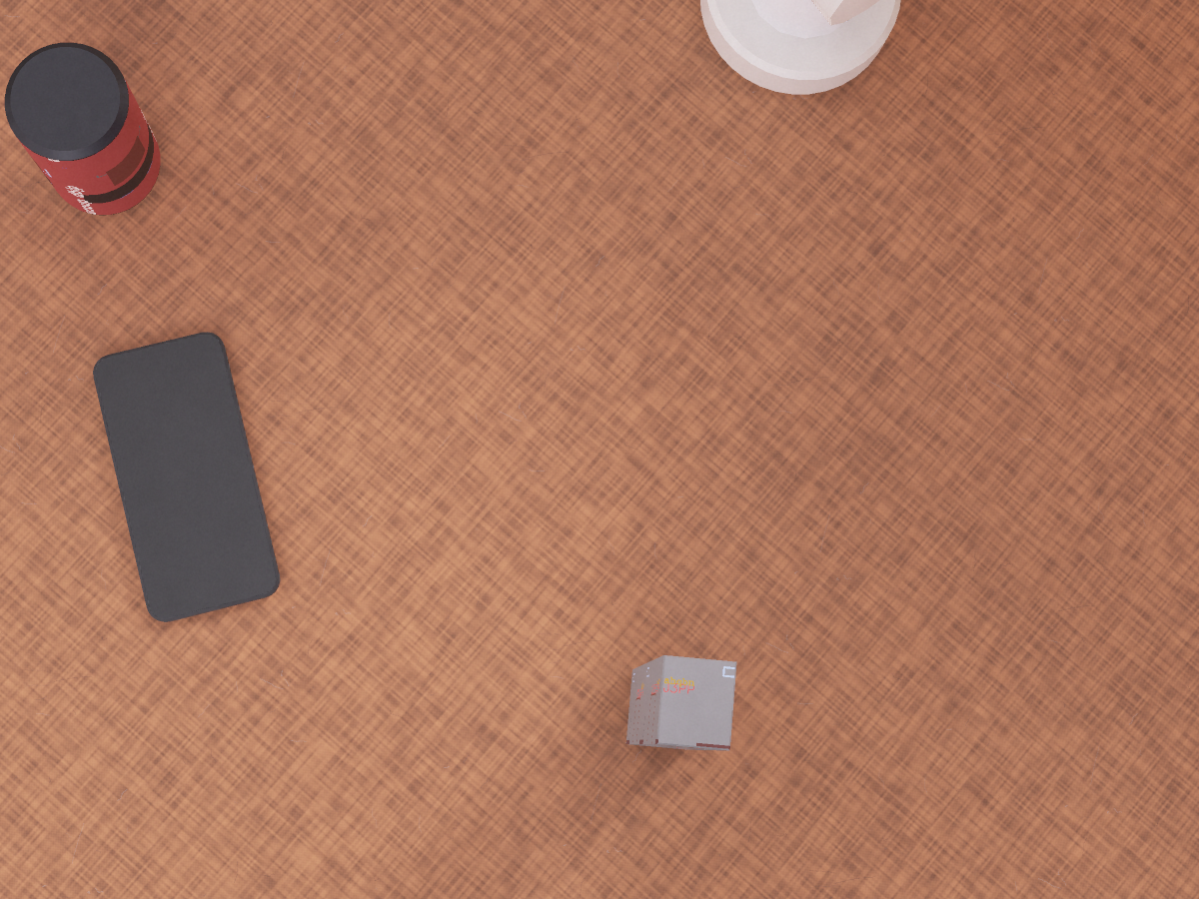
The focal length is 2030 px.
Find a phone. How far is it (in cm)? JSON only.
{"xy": [186, 476], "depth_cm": 117.6}
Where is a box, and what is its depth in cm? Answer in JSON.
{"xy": [682, 703], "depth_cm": 98.9}
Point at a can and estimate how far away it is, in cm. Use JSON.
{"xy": [83, 128], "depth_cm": 108.6}
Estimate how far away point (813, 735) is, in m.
1.186
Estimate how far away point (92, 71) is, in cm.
109.1
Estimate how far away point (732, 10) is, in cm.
121.0
